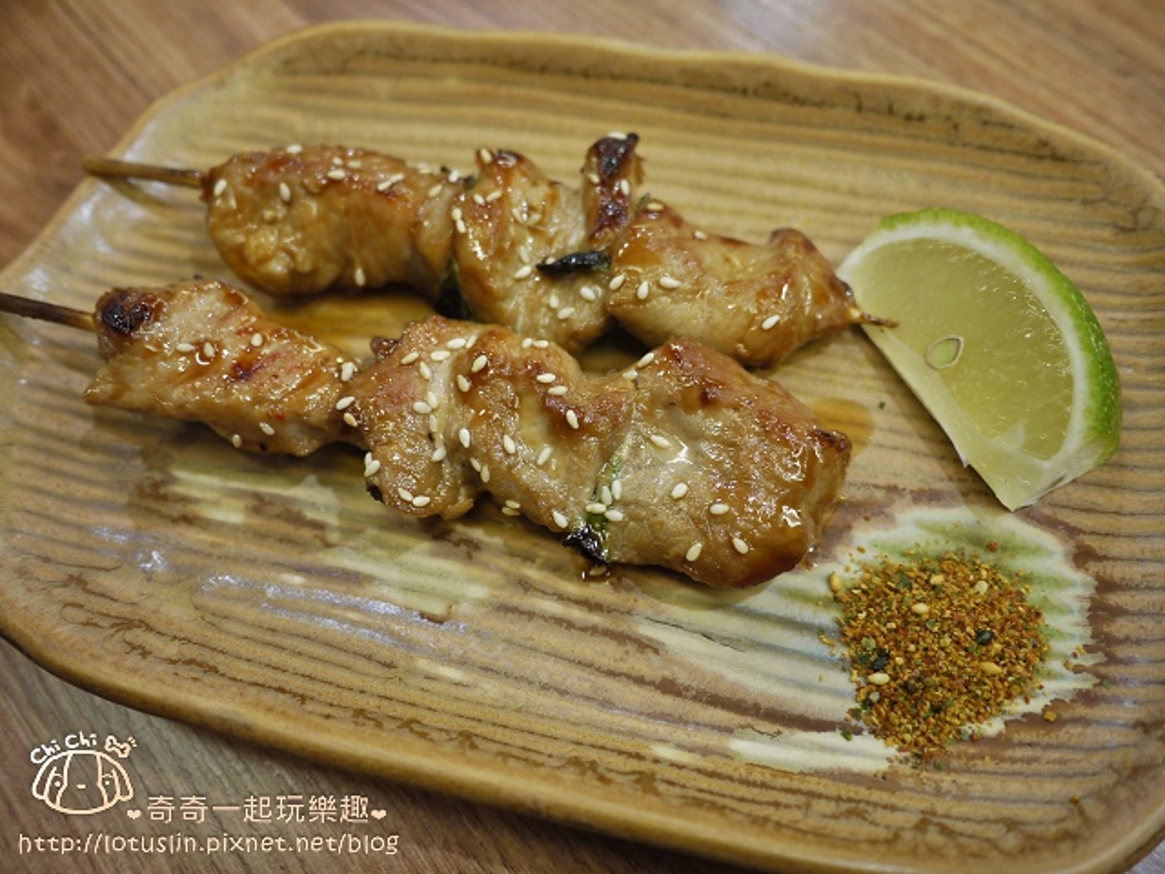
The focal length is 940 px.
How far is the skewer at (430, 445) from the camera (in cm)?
18.2
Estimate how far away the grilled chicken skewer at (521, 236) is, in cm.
20.4
